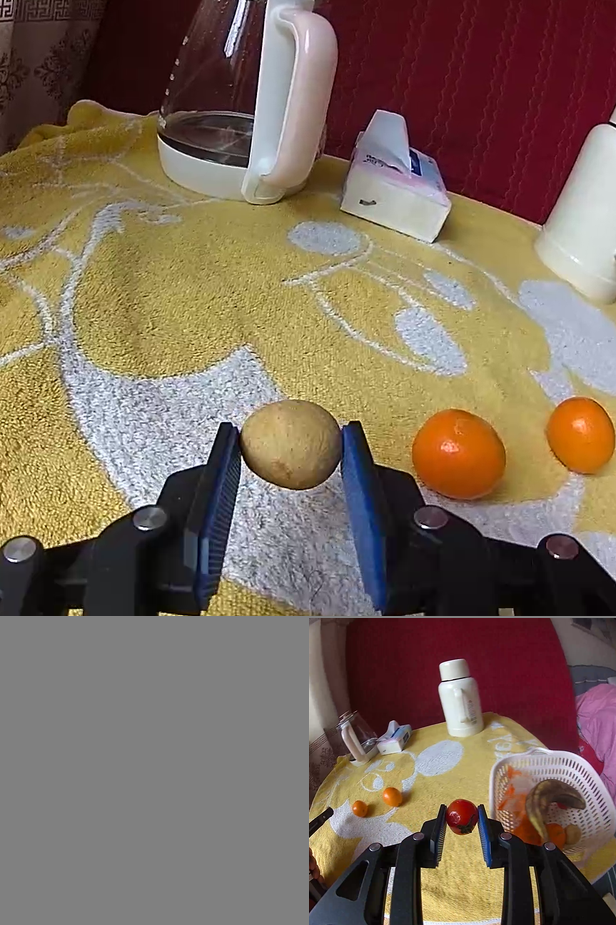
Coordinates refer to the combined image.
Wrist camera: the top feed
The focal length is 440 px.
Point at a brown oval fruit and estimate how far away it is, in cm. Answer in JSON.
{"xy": [289, 442], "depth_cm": 11.2}
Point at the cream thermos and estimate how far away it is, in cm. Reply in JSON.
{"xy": [613, 195], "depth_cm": 35.1}
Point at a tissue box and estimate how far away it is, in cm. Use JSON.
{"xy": [394, 184], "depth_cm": 35.4}
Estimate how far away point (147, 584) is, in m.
0.06
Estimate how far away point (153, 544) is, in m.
0.07
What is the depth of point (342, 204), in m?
0.37
